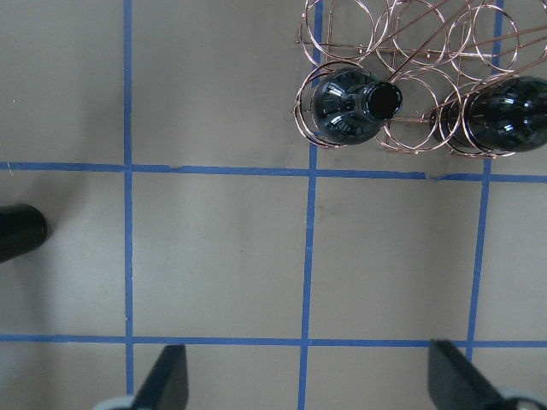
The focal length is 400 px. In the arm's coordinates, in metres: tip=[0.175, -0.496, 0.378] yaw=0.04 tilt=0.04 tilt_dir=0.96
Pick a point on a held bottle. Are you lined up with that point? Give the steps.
Held bottle: at (18, 231)
Spot straight below the gripper: (279, 230)
Error right in the picture ~ -0.313 m
Error up in the picture ~ 0.012 m
Picture right, in the arm's axes = (cos(yaw), sin(yaw)) = (cos(0.04), sin(0.04)) = (0.999, 0.040)
Picture up, in the arm's axes = (-sin(yaw), cos(yaw)) = (-0.040, 0.999)
Move = error right * picture right + error up * picture up = -0.313 * (0.999, 0.040) + 0.012 * (-0.040, 0.999) = (-0.313, -0.001) m
New position = tip + move = (0.175, -0.496) + (-0.313, -0.001) = (-0.138, -0.497) m
Length of the move = sqrt((-0.313)**2 + (-0.001)**2) = 0.313 m
Lined up (within 0.02 m)? 0.313 >= 0.02, so no
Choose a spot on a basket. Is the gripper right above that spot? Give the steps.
Basket: at (409, 93)
Spot straight below the gripper: (279, 230)
Error right in the picture ~ 0.173 m
Error up in the picture ~ 0.178 m
Picture right, in the arm's axes = (cos(yaw), sin(yaw)) = (cos(0.04), sin(0.04)) = (0.999, 0.040)
Picture up, in the arm's axes = (-sin(yaw), cos(yaw)) = (-0.040, 0.999)
Move = error right * picture right + error up * picture up = 0.173 * (0.999, 0.040) + 0.178 * (-0.040, 0.999) = (0.166, 0.185) m
New position = tip + move = (0.175, -0.496) + (0.166, 0.185) = (0.341, -0.311) m
Length of the move = sqrt(0.166**2 + 0.185**2) = 0.249 m
Lined up (within 0.02 m)? 0.249 >= 0.02, so no
